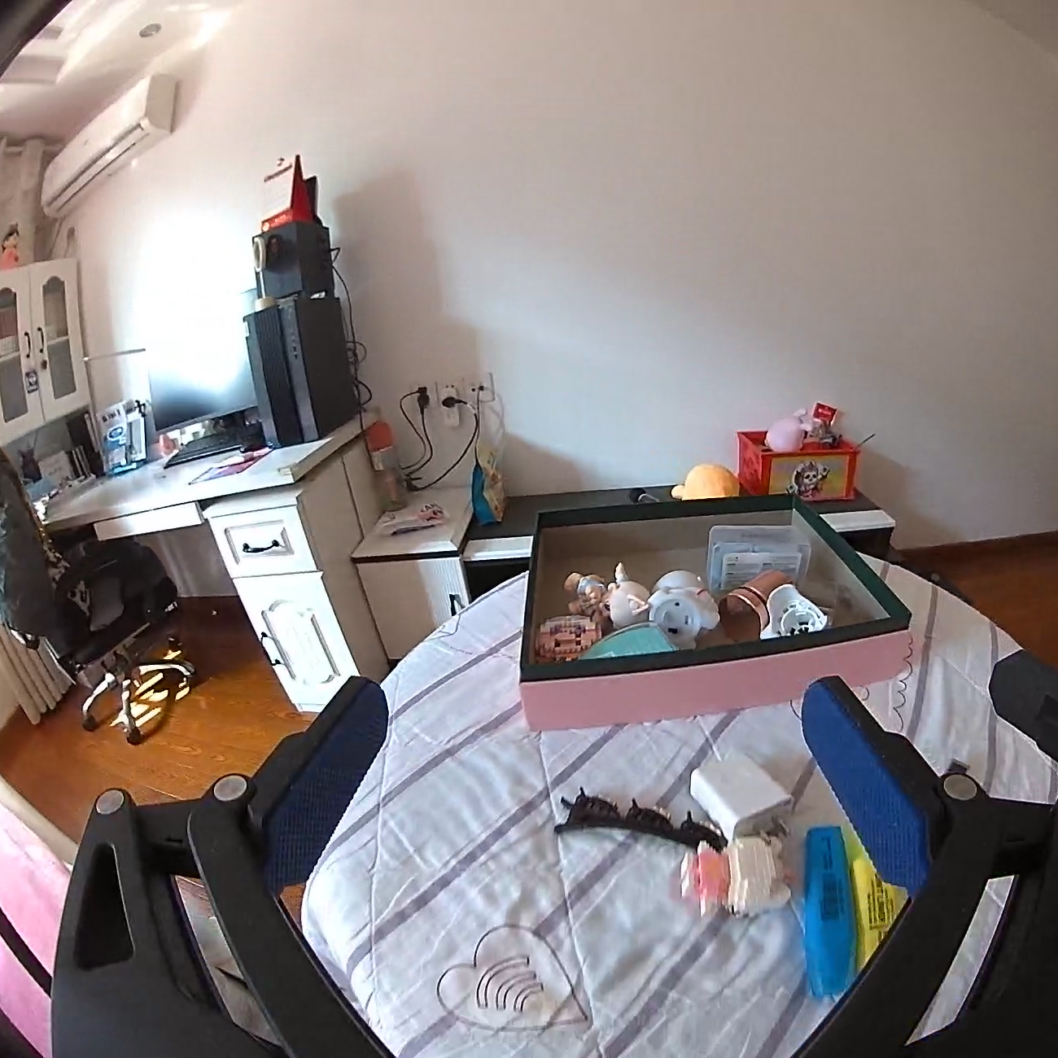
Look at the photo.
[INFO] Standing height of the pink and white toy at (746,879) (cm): 2.4
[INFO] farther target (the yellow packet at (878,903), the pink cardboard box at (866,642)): pink cardboard box
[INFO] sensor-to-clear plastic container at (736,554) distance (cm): 42.2
